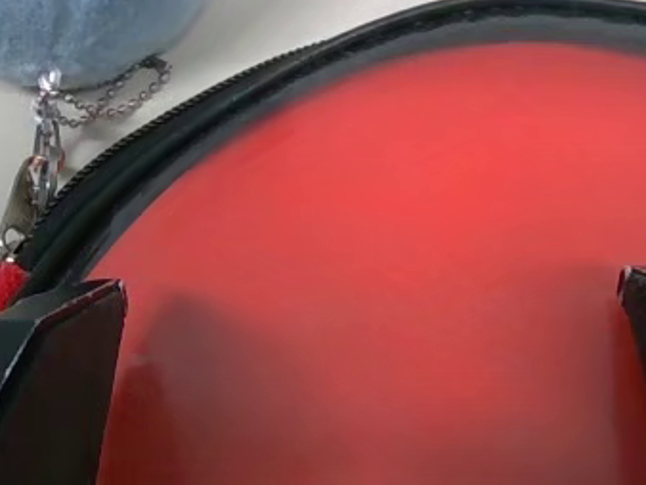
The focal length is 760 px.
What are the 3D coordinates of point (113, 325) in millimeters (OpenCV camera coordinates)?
(-27, 11, 98)

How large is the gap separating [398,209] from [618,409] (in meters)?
0.042

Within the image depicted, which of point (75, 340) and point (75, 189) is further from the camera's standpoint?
point (75, 189)

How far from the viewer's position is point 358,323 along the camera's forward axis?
0.108 metres

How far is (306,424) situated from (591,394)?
38mm

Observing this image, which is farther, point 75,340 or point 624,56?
point 624,56

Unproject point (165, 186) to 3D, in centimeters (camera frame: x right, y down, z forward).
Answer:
(-2.6, -0.9, 12.3)

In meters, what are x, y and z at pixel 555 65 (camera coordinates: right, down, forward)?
(0.040, -0.031, 0.133)

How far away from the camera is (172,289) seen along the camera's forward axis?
0.114 m

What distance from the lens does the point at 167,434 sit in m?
0.101

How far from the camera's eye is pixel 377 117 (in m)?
0.130

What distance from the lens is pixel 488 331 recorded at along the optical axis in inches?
4.21

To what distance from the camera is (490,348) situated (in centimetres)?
10.6

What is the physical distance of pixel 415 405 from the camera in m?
0.101

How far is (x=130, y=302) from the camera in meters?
0.113

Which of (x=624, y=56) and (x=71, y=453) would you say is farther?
(x=624, y=56)

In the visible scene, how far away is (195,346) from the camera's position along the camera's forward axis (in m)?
0.108

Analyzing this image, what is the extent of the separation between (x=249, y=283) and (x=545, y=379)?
4.4cm

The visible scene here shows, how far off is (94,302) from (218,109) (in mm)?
50

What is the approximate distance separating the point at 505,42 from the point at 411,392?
7.2 cm

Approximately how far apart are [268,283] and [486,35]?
0.064 meters
